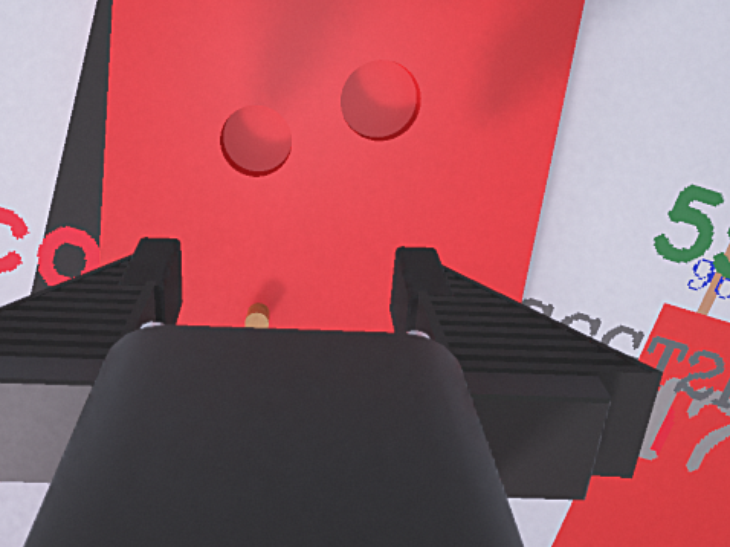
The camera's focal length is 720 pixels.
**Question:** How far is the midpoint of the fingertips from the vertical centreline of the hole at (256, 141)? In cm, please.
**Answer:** 2.4

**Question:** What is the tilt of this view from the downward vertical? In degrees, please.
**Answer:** 19

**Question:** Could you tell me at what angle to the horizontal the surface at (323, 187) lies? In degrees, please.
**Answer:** 0

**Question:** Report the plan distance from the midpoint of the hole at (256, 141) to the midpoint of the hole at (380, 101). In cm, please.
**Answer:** 3.1

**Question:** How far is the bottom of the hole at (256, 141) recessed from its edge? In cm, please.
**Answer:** 0.8

